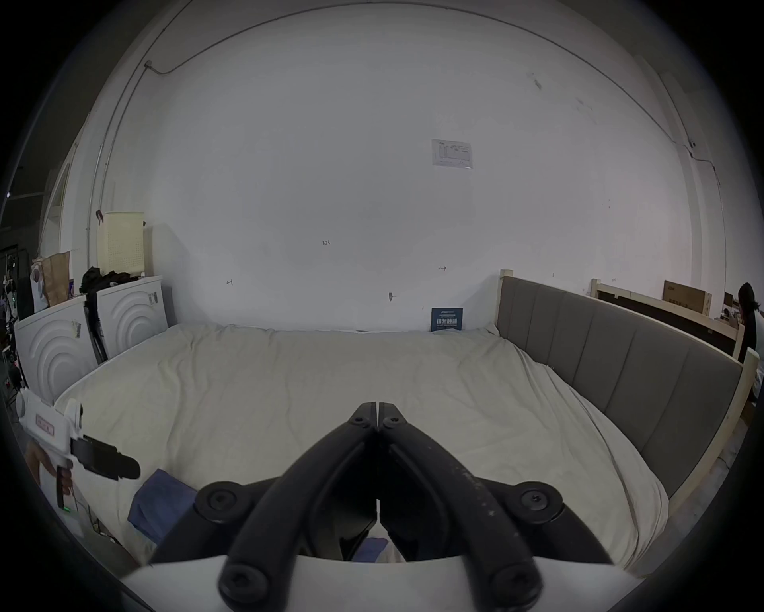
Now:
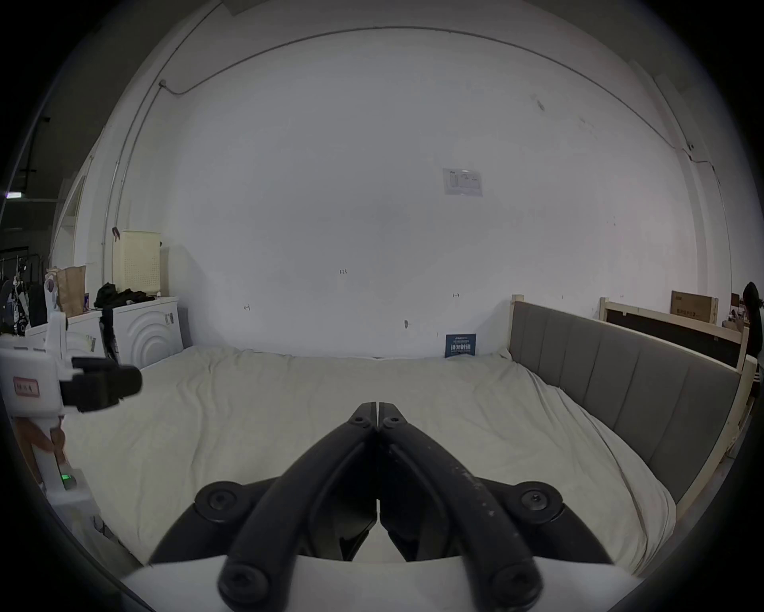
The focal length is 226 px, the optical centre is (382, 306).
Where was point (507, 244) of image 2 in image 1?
[496, 217]
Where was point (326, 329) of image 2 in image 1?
[309, 302]
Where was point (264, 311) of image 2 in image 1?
[246, 286]
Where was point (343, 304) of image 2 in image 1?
[326, 276]
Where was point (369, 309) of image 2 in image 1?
[353, 281]
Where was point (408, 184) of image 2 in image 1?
[394, 153]
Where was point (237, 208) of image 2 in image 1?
[219, 182]
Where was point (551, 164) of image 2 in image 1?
[546, 140]
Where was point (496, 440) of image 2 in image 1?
[480, 418]
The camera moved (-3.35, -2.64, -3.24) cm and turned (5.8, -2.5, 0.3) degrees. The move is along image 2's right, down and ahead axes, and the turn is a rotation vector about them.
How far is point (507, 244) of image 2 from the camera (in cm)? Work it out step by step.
Match in image 1: (496, 217)
Lens distortion: too large to triangulate
Depth ≈ 112.1 cm
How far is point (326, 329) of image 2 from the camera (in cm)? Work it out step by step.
Match in image 1: (309, 302)
Lens distortion: small
With the camera's turn undone = (309, 302) rotated by (-5.8, 2.5, -0.3) degrees = (320, 325)
Parallax in x = 320 − 326 = -6 px, too small to triangulate
Depth ≈ 124.3 cm
